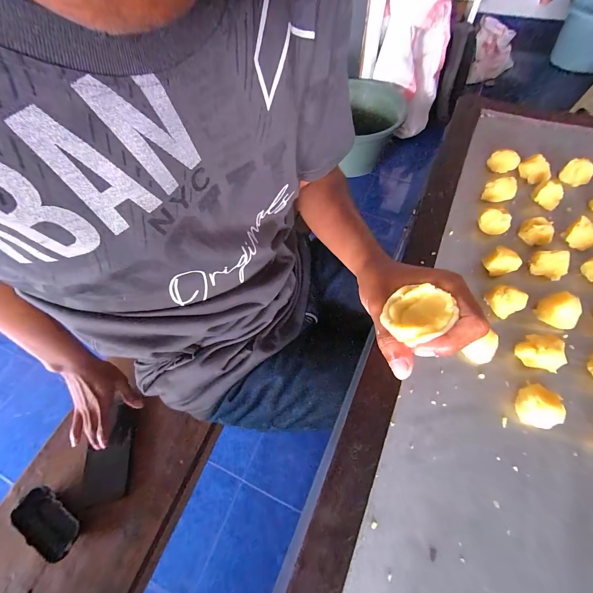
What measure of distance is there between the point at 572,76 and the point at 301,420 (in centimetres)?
253.4

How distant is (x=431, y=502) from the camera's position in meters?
0.205

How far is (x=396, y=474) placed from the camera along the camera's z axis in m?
0.212

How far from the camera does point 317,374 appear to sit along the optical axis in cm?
34.7

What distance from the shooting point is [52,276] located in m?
0.199

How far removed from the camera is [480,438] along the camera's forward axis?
0.731ft

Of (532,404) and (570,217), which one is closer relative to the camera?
(532,404)

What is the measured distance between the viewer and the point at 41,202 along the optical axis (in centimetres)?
14.7

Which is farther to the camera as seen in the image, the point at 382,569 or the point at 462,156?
the point at 462,156

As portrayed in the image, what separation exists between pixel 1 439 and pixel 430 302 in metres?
1.427

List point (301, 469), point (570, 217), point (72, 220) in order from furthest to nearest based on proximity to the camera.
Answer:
point (301, 469)
point (570, 217)
point (72, 220)

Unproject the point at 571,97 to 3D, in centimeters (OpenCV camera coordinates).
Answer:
(160.4, -115.7, 153.7)

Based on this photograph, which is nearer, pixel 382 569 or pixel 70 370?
pixel 382 569

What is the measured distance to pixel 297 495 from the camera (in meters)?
0.783

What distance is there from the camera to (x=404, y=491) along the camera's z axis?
20.7 cm

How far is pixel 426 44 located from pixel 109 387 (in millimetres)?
1893

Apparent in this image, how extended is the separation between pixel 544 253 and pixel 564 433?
178mm

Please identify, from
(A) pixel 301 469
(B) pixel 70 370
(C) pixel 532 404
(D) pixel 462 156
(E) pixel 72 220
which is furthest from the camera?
(D) pixel 462 156

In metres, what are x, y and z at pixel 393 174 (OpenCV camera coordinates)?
(0.676, -0.844, 1.860)

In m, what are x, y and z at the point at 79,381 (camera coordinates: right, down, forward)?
(-0.339, 0.133, 0.427)

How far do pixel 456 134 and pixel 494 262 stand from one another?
1832 mm

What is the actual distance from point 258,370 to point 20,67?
302 mm

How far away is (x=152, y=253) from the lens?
203 millimetres
